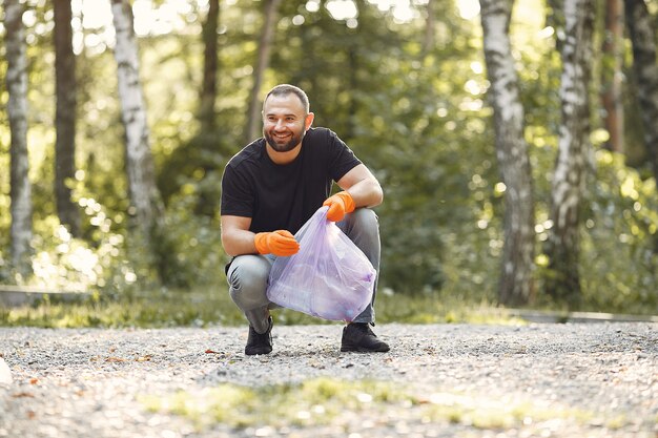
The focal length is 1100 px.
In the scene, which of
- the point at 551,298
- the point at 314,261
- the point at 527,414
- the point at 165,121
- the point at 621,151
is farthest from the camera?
the point at 165,121

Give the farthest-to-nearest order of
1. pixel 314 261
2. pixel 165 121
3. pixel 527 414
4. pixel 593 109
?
1. pixel 165 121
2. pixel 593 109
3. pixel 314 261
4. pixel 527 414

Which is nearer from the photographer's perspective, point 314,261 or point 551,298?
point 314,261

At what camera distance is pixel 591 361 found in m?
6.00

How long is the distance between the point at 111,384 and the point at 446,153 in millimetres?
11515

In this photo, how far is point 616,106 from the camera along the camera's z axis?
22.7 meters

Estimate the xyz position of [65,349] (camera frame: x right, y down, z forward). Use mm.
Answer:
(-1920, 951, 7992)

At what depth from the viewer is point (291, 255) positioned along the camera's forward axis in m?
6.51

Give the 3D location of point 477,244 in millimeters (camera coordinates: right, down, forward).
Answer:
(1985, 337, 14625)

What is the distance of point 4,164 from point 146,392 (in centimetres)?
2056

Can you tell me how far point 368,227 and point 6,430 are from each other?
2.83 meters

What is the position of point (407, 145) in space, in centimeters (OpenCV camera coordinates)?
(120, -113, 1680)

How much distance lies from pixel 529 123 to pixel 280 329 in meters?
6.80

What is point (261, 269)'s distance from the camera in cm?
650

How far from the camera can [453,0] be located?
2603 centimetres

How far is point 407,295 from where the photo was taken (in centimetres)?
1439

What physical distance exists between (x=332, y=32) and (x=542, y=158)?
35.1 ft

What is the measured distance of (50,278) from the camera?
13.8 m

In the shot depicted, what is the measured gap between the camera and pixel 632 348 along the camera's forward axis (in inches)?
272

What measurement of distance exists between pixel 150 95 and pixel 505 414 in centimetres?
2402

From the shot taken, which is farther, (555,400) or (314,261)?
(314,261)

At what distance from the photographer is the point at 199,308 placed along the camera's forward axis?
11.5 m

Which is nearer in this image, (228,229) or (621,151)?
(228,229)
